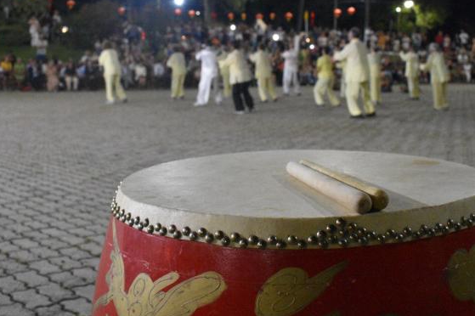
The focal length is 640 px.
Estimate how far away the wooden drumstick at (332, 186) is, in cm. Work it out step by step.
Opposite edges: (285, 169), (370, 209)
Physical size ≈ 28.7 cm
Apparent size = √((370 − 285)² + (209 − 169)²) = 94 px
Distance from the camera = focal length × physical size / apparent size = 640 × 28.7 / 94 = 195.4 cm
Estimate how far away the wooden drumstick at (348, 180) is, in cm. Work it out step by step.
Opposite edges: (303, 159), (378, 212)
Physical size ≈ 26.9 cm
Apparent size = √((378 − 303)² + (212 − 159)²) = 92 px
Distance from the camera = focal length × physical size / apparent size = 640 × 26.9 / 92 = 187.1 cm
